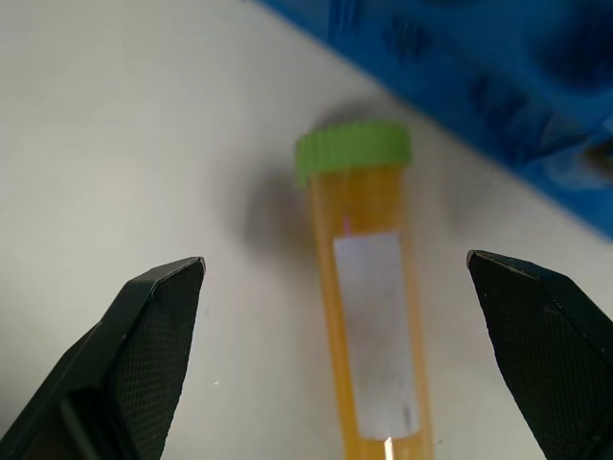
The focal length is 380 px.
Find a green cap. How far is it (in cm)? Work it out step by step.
Pixel: (362, 144)
Edge pixels: (296, 159), (408, 137)
Apparent size = √((408 - 296)² + (159 - 137)²) = 114 px
Real size ≈ 3.3 cm
Distance = focal length · real size / apparent size = 380 · 3.3 / 114 = 11.0 cm
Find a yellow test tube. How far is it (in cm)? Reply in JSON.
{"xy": [350, 165], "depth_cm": 10.2}
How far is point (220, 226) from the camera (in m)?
0.13
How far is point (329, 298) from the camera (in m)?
0.11
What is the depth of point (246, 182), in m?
0.13
